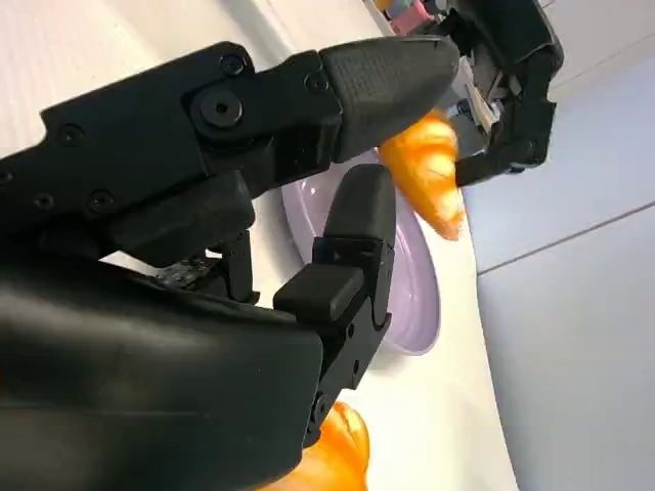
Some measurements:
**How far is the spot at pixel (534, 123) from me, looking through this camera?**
22.9 centimeters

